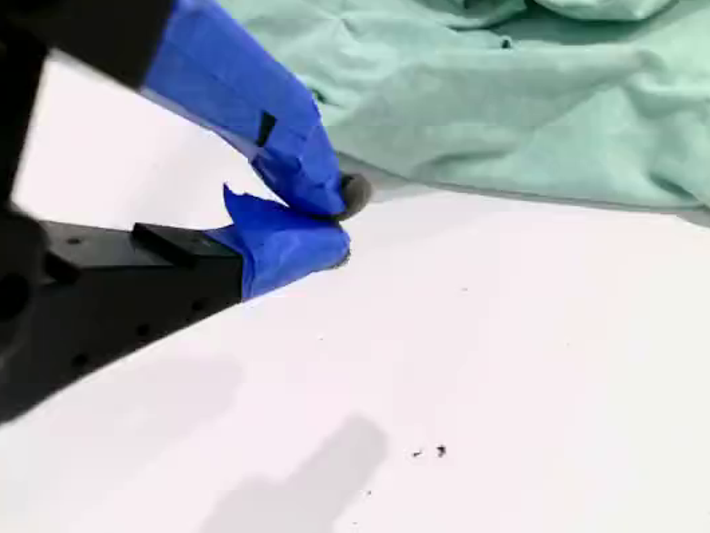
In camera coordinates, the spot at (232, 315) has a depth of 8.6 inches.
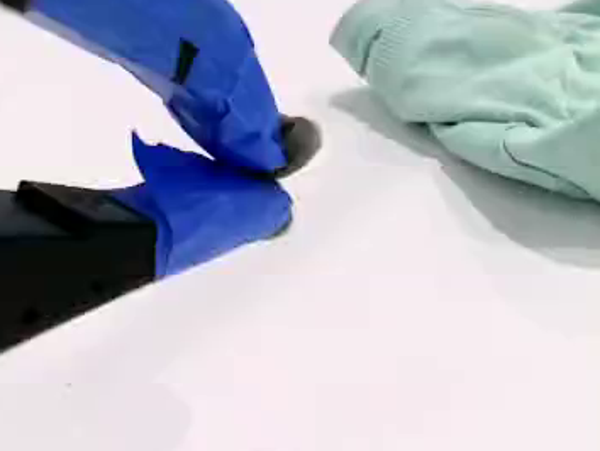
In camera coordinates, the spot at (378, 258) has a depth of 7.9 inches.
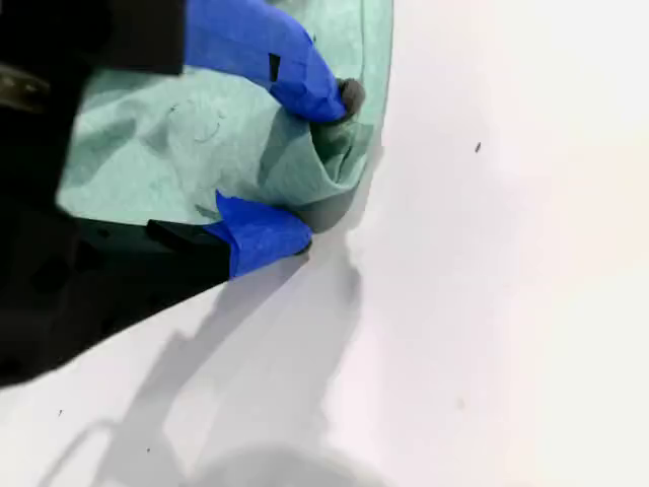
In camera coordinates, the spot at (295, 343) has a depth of 5.6 inches.
